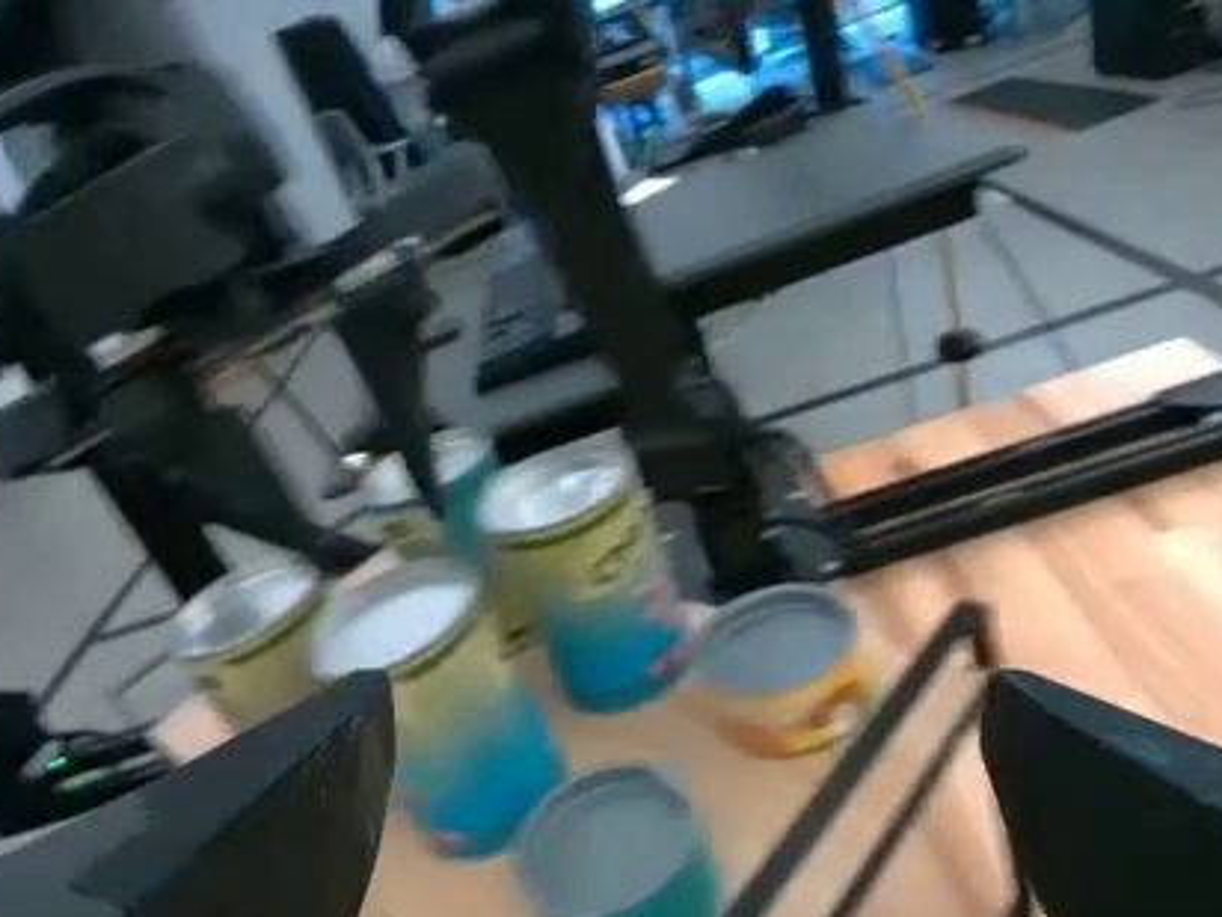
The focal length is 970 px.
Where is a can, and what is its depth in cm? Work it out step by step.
Pixel: (576, 553)
Edges: (542, 454), (624, 708)
Size in the image = sqrt((624 - 542)^2 + (708 - 454)^2) = 267 px
Real size ≈ 11.4 cm
Distance from the camera = focal length * real size / size in the image = 970 * 11.4 / 267 = 41.4 cm
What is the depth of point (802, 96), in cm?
135.7
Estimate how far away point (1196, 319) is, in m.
2.546
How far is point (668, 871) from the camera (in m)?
0.304
